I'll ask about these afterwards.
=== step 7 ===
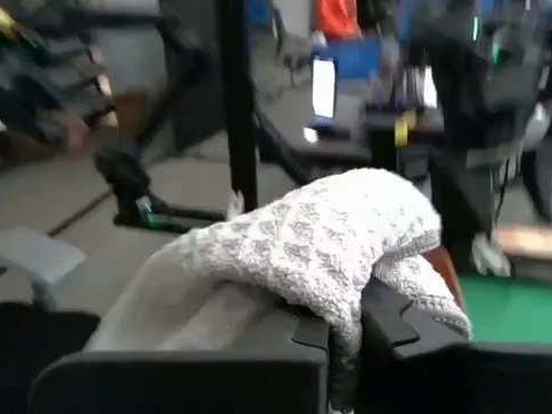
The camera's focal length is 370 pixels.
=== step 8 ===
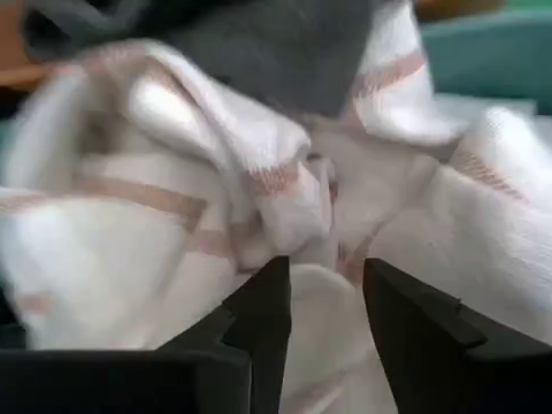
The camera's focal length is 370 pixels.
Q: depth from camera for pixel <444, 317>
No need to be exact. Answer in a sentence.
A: From where the picture was taken, pixel <444, 317> is about 7 centimetres away.
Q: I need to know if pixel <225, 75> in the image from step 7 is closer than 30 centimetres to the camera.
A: no
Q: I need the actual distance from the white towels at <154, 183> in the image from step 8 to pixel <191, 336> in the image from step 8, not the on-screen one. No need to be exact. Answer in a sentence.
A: Measured in 3D, the distance from the white towels at <154, 183> in the image from step 8 to pixel <191, 336> in the image from step 8 is 5 centimetres.
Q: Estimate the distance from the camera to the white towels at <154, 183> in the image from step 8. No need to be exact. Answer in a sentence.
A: The camera depth at the white towels at <154, 183> in the image from step 8 is 10 centimetres.
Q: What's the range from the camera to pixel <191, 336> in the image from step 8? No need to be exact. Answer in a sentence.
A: From the lens, pixel <191, 336> in the image from step 8 is about 6 centimetres away.
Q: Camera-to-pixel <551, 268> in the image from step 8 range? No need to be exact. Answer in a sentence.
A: Relative to the camera, pixel <551, 268> in the image from step 8 sits at a depth of 8 centimetres.
